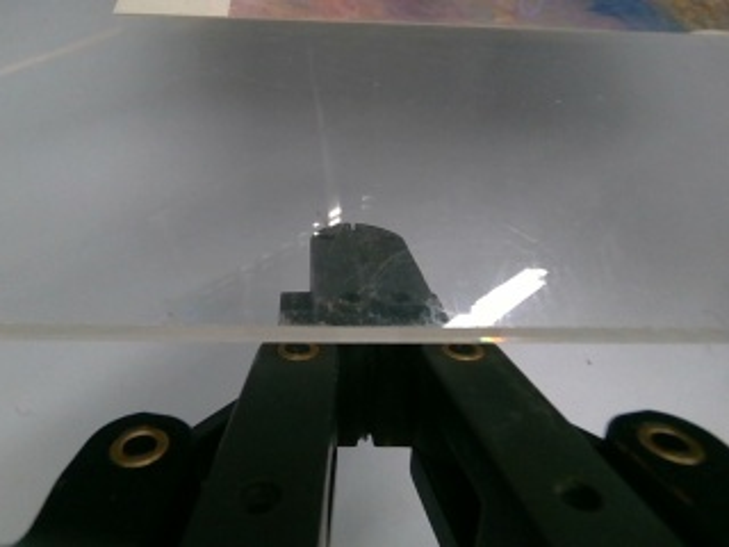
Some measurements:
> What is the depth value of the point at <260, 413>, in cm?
About 6.0cm
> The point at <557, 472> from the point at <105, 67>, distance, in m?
About 0.156m
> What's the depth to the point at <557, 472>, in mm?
About 53mm
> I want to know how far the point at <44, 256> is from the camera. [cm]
About 11.3cm
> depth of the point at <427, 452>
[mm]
About 75mm
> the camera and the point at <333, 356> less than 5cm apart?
No
